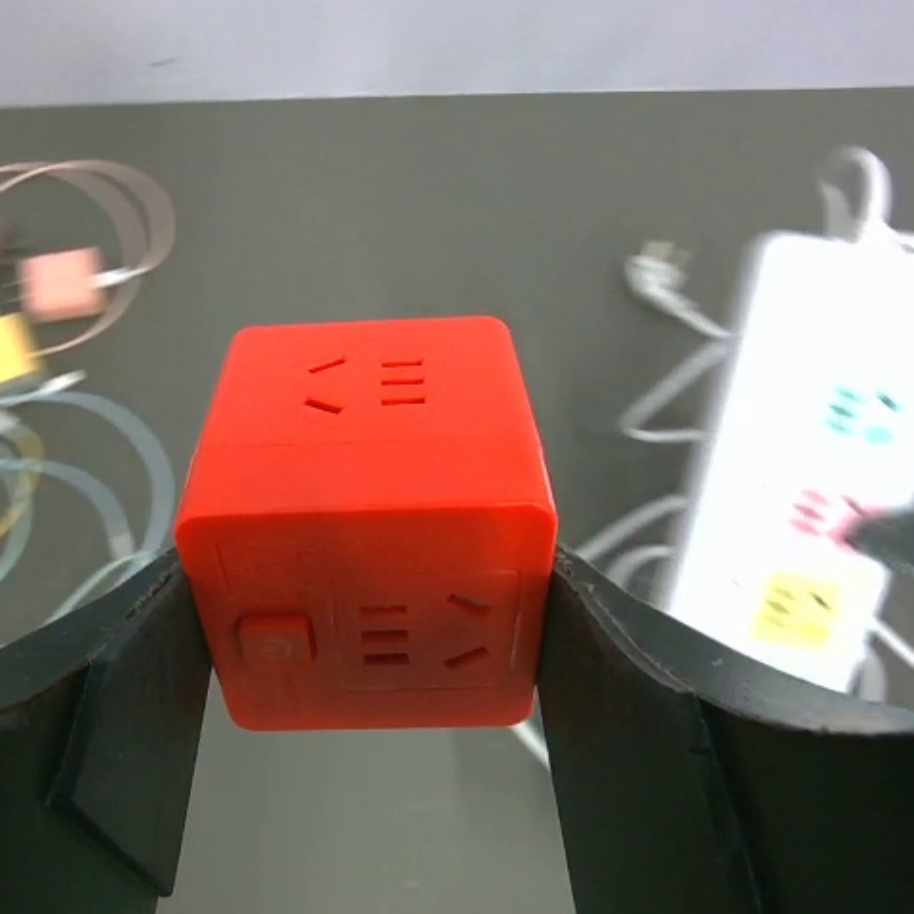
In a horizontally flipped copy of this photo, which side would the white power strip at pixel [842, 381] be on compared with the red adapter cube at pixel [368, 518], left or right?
left

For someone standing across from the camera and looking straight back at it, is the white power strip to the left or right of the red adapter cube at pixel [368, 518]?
left

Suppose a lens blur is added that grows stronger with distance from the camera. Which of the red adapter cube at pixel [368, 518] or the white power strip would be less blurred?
the red adapter cube

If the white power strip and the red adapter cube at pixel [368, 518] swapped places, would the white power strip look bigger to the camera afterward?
yes

